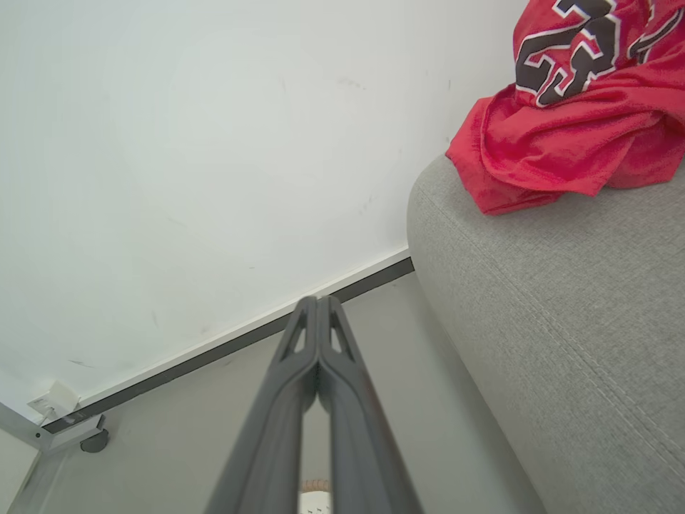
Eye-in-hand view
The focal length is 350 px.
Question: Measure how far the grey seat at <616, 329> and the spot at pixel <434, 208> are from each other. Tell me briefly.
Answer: Straight line: 0.234 metres.

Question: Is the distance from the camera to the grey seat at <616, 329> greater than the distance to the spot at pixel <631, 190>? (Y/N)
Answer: N

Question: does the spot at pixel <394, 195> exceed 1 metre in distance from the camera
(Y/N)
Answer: N

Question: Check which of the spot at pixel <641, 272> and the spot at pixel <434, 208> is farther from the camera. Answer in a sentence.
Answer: The spot at pixel <434, 208> is the more distant one.

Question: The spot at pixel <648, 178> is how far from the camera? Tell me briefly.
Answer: Close to 0.237 metres.

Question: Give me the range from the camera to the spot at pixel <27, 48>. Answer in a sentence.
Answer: Its depth is about 0.524 metres.

